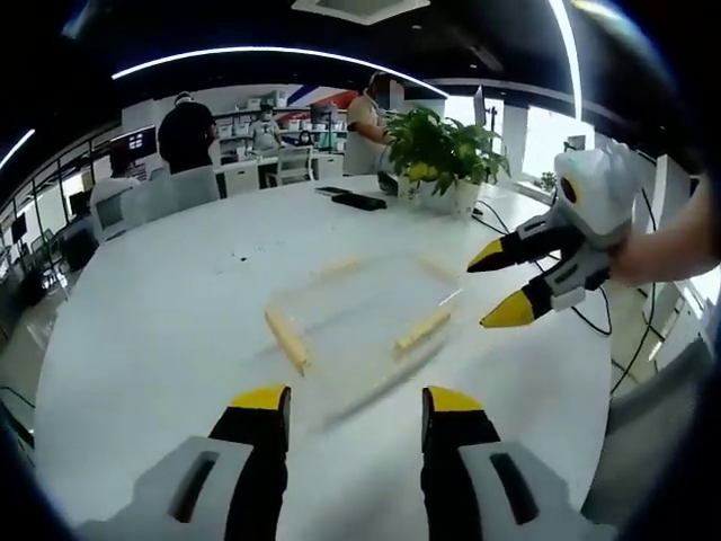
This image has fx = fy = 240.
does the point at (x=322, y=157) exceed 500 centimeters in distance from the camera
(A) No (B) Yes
A
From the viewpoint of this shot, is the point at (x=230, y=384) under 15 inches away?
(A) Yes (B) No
A
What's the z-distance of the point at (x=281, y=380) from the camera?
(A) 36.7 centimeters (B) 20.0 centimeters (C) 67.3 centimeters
B
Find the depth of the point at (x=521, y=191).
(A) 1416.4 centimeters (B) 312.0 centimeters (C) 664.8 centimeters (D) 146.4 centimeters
B
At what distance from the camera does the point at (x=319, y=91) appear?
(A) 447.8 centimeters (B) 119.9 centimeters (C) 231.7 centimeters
A
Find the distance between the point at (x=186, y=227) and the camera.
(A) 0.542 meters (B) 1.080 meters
A
